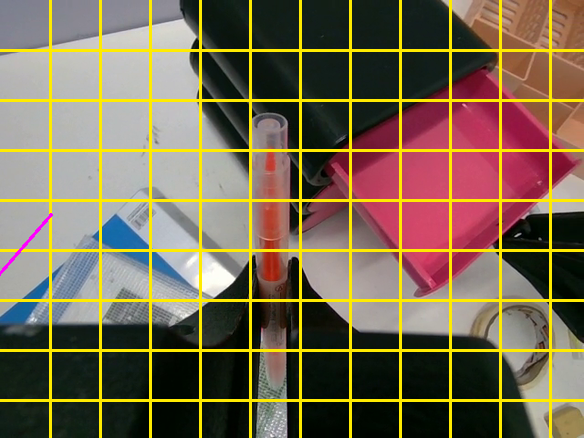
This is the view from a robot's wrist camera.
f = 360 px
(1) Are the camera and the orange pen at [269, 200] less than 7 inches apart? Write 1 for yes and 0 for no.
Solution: 1
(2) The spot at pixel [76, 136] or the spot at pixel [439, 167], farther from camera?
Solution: The spot at pixel [76, 136].
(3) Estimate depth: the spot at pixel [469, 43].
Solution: 11.0 inches.
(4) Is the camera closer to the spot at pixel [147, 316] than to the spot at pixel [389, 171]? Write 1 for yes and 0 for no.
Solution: 0
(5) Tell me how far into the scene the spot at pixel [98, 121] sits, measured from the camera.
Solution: 16.2 inches.
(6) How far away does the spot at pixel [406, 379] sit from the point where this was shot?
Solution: 1.2 inches.
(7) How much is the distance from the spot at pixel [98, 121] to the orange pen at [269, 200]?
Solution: 15.4 inches.
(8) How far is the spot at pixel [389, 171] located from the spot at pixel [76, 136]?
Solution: 13.7 inches.
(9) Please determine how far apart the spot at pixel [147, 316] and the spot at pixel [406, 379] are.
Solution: 13.5 inches.
